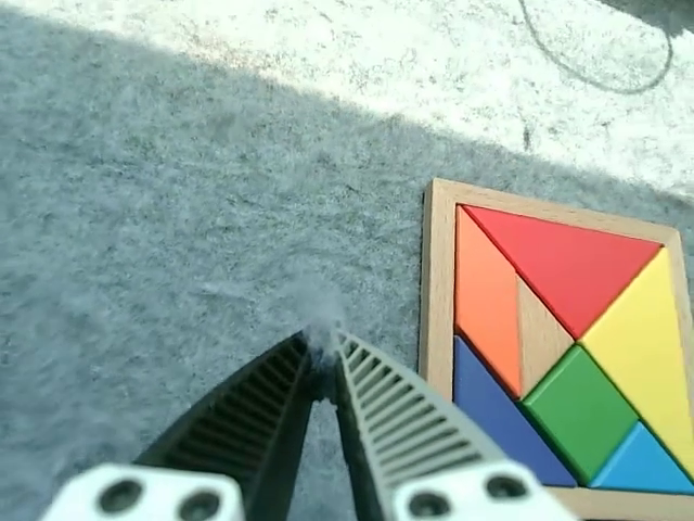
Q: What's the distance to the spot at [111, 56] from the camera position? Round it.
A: around 19 cm
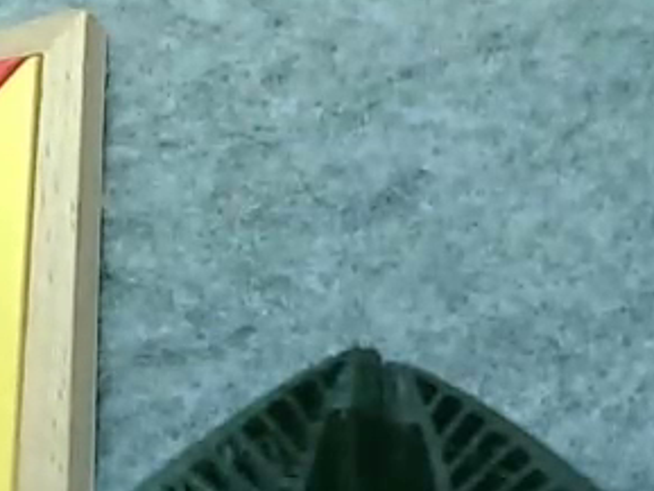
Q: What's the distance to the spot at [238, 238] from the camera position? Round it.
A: around 19 cm
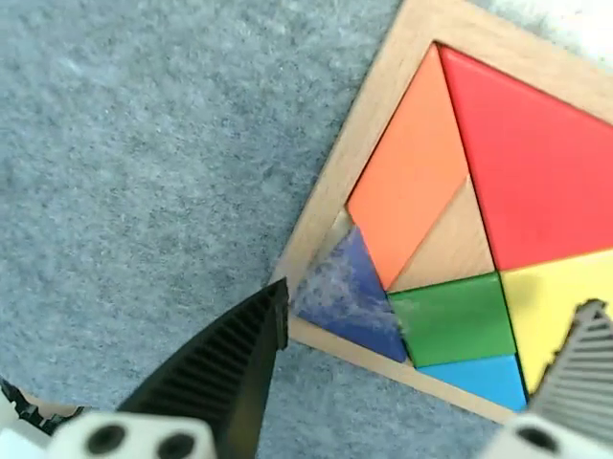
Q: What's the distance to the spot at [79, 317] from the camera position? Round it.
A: around 19 cm
